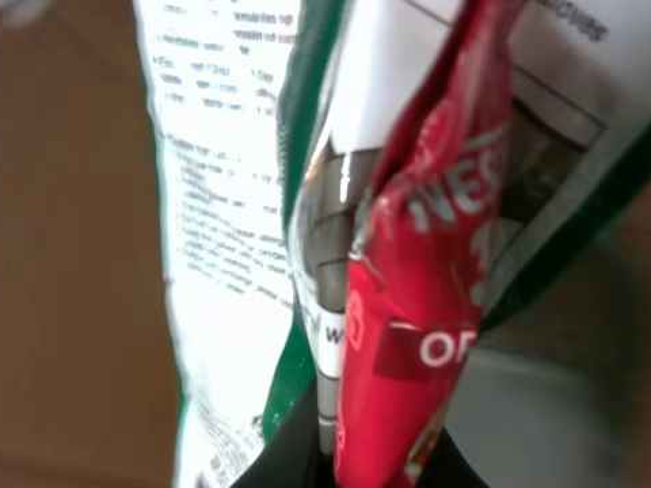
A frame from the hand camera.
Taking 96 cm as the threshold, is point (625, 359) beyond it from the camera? no
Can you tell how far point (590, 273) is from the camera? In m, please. 0.571 m
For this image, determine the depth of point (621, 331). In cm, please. 51.0 cm
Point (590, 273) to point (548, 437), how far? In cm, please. 22.5 cm
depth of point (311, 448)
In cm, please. 6.6 cm
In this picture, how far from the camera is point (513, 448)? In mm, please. 505 mm
